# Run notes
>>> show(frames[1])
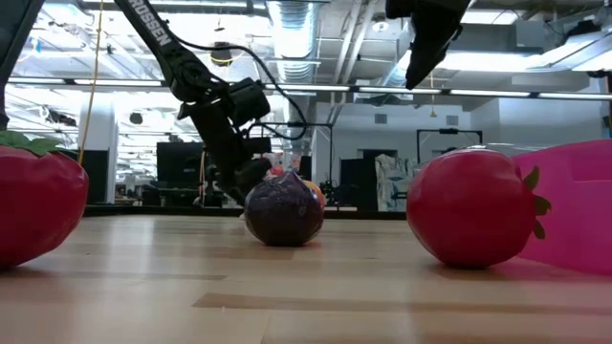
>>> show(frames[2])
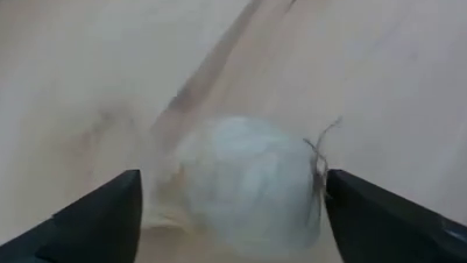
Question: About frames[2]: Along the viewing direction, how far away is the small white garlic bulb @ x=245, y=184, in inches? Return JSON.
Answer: {"answer_in": 3.8}

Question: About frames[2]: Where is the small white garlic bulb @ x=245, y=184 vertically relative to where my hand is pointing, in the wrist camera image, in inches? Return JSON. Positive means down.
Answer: {"down_in": -0.3}

